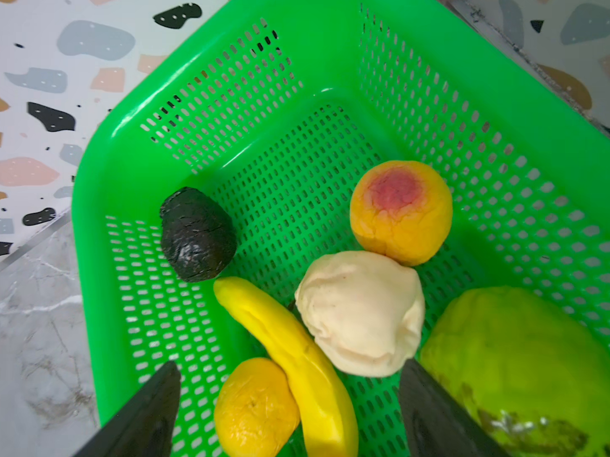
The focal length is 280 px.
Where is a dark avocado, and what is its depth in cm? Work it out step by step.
Pixel: (200, 240)
Edge pixels: (169, 196), (221, 271)
Size in the image = sqrt((221 - 169)**2 + (271 - 196)**2) = 91 px
True size ~ 7.3 cm
Distance = focal length * true size / size in the image = 280 * 7.3 / 91 = 22.5 cm
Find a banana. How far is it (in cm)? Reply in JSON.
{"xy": [317, 388], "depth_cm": 17.3}
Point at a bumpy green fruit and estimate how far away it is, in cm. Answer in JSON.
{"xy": [524, 367], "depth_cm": 11.0}
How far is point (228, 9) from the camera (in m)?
0.205
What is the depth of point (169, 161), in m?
0.260
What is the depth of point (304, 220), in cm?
24.2
